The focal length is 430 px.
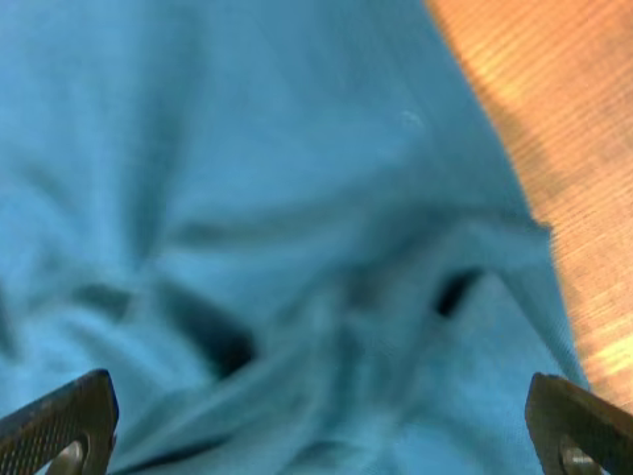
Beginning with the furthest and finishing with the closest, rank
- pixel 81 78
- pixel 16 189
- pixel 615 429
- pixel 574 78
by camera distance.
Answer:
pixel 16 189, pixel 81 78, pixel 574 78, pixel 615 429

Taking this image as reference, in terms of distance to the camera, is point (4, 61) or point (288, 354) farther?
point (4, 61)

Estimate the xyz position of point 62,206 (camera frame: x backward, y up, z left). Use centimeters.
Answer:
(-22.2, 1.6, 13.0)

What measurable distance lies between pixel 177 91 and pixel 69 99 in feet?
0.217

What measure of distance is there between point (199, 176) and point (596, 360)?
169 mm

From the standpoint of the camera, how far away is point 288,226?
17.7 cm

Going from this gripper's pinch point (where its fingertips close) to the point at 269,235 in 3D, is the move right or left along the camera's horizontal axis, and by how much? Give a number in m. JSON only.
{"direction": "left", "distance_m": 0.022}

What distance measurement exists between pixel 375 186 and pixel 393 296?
0.139 feet

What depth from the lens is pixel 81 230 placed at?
0.218 m

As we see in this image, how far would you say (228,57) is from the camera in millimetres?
183

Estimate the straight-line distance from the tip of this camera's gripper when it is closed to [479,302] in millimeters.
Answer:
80

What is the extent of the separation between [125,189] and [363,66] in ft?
0.409

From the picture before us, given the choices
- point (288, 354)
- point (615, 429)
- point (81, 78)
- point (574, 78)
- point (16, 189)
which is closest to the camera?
point (615, 429)

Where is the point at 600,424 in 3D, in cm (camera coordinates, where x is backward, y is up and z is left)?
(-7.0, -3.1, -4.8)

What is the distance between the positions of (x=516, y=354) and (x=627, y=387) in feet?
0.114

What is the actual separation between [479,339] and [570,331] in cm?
3.0

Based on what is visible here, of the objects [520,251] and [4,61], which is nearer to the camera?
[520,251]

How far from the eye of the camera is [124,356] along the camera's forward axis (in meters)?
0.212

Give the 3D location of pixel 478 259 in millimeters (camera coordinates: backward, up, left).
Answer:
(-151, -8, -58)

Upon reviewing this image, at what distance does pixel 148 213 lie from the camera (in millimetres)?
202

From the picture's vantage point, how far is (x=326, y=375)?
0.570 ft

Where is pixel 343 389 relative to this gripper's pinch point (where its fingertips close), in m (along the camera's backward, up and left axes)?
(-0.077, -0.027, -0.008)

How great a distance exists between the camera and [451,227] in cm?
15.4

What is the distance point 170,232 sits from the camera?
198 millimetres

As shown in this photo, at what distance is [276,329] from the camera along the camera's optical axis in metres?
0.181

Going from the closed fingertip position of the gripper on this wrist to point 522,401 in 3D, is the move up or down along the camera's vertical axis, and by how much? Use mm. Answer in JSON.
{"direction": "down", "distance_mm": 24}
